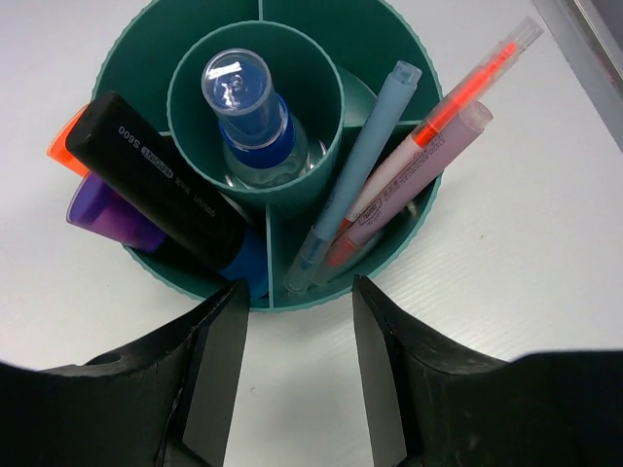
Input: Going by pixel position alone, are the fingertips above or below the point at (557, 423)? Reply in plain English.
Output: In the shot, the fingertips are above the point at (557, 423).
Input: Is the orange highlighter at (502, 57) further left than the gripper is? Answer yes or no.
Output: No.
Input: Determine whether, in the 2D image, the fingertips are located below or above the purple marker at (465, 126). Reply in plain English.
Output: The fingertips appear below the purple marker at (465, 126) in the 2D image.
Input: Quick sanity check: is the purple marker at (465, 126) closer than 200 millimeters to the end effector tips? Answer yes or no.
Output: Yes.
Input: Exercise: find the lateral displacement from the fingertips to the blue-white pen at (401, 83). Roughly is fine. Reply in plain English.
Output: The arm's lateral step to align the jaws with the blue-white pen is 36 millimeters right.
